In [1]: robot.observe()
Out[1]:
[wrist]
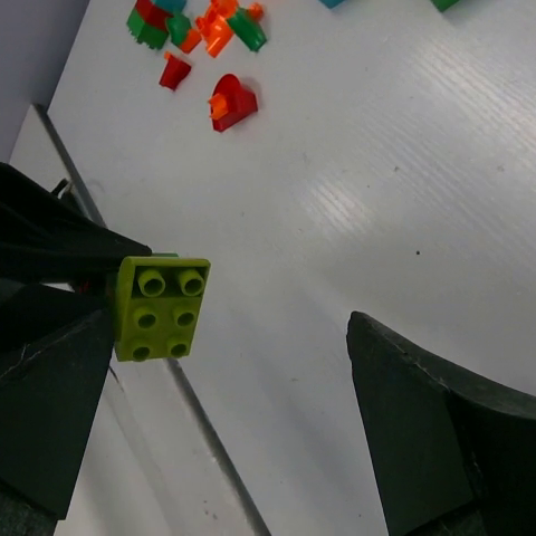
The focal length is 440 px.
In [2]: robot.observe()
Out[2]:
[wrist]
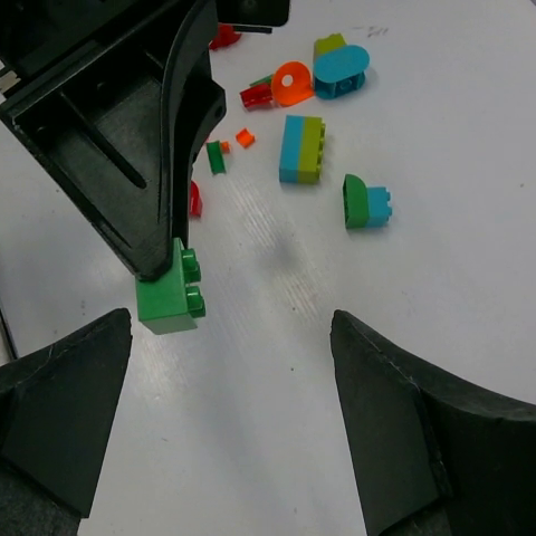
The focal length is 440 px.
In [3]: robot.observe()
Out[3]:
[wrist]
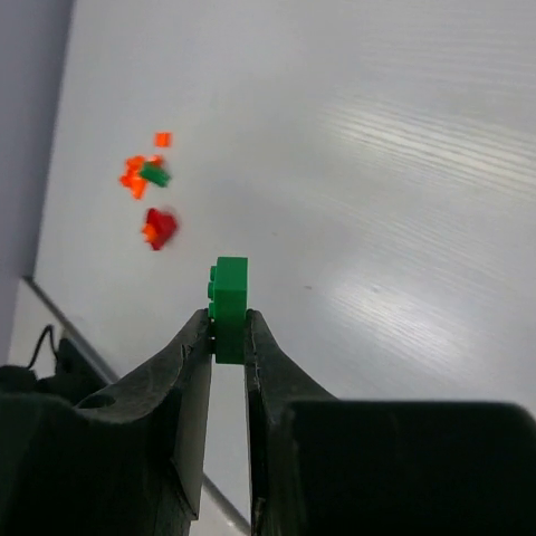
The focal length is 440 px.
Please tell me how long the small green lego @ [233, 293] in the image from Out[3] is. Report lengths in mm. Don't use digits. Thirty-four millimetres.
